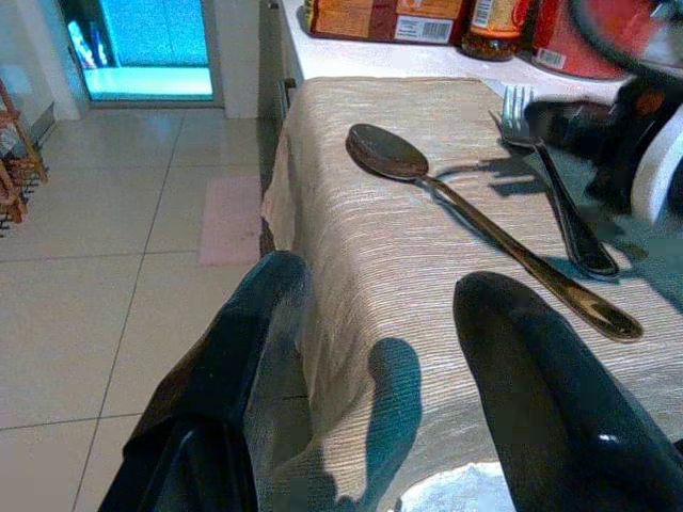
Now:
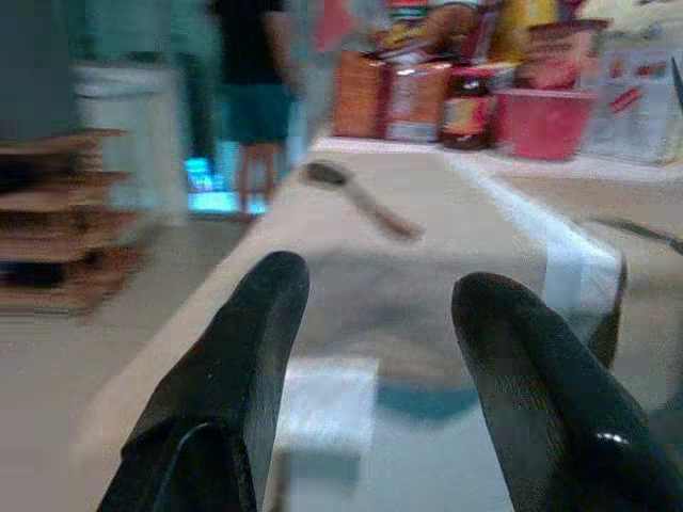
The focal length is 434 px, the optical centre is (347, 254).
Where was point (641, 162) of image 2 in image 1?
out of view
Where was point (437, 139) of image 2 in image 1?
[450, 41]
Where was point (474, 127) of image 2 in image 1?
[509, 30]
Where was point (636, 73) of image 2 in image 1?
out of view
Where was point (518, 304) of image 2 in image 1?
on the gripper
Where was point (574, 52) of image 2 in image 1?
out of view
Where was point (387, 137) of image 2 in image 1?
[391, 38]
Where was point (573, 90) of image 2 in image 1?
out of view
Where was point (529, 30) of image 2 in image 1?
out of view
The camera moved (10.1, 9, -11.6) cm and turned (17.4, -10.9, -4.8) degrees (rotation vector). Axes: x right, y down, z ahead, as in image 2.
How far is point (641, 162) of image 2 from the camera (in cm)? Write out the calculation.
Same point in image 1: out of view, so can't triangulate
Depth ~ 55.8 cm
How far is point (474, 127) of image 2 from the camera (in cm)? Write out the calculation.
Same point in image 1: (509, 30)
Lens distortion: small
Corrected for the turn = (509, 30) rotated by (-17.4, 10.9, 4.8) degrees = (603, 183)
Disparity in x = 603 - 474 = 129 px
Pixels from centre = 603 - 347 = 256 px
Depth = (focal length * move right - pixels from centre * move ahead) / disparity = (434 * 10.1 - 256 * (-11.6)) / 129 = (4383.4 - (-2969.6)) / 129 = 7353 / 129 = 57.0 cm
